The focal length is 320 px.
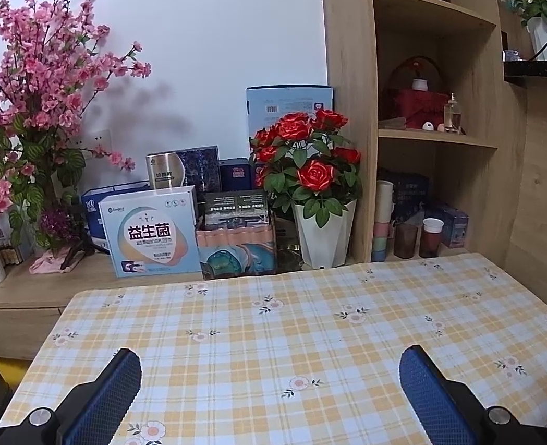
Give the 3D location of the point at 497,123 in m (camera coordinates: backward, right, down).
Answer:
(-0.743, 0.653, -0.308)

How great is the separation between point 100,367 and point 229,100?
0.877 meters

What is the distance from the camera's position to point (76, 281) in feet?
2.833

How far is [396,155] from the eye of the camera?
1093mm

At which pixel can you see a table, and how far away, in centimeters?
(323, 354), 52.7 centimeters

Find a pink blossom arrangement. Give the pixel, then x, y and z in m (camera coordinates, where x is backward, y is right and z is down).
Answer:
(41, 83), at (-0.651, -0.627, -0.405)

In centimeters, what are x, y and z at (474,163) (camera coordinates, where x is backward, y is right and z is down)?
(-87.8, 64.5, -20.6)

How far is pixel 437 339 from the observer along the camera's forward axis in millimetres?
536

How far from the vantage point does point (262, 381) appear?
1.552ft

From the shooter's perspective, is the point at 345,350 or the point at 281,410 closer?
the point at 281,410

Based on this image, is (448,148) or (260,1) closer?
(260,1)

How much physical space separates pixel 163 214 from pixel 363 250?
54.7 centimetres

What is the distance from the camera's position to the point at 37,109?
0.734 metres

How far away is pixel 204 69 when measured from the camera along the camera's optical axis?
97.8cm

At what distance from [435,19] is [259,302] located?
3.096ft

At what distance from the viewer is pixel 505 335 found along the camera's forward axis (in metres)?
0.513

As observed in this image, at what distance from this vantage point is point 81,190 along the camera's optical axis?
1.061 metres

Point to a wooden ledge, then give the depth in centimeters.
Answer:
(10, 291), 81.0 centimeters

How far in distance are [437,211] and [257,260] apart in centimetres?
67.1
